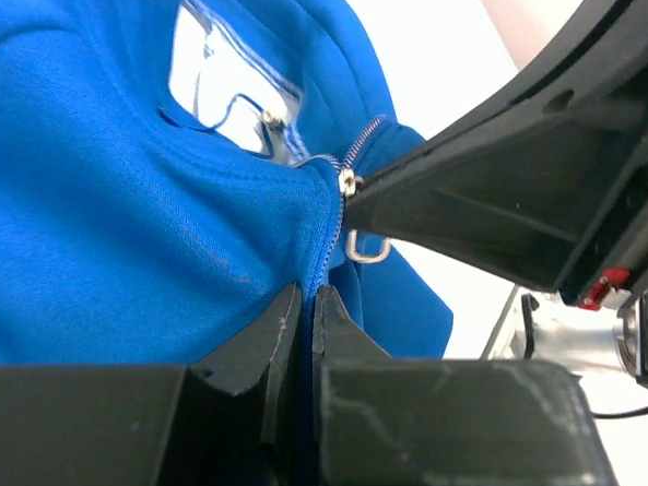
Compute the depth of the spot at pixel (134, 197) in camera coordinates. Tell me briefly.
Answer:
Looking through the camera, the spot at pixel (134, 197) is about 152 mm away.
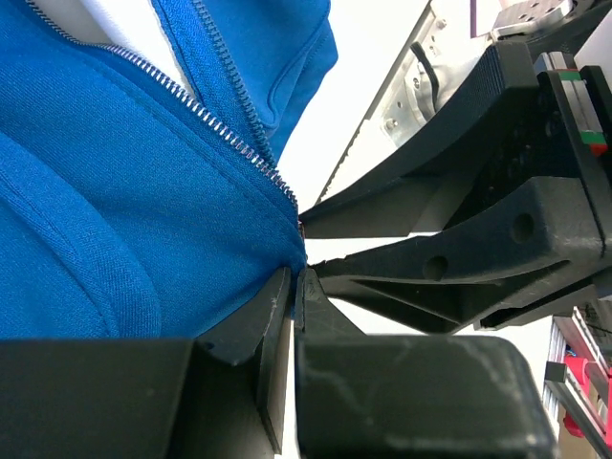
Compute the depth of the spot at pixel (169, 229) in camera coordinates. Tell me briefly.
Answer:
Looking through the camera, the spot at pixel (169, 229) is about 131 mm away.
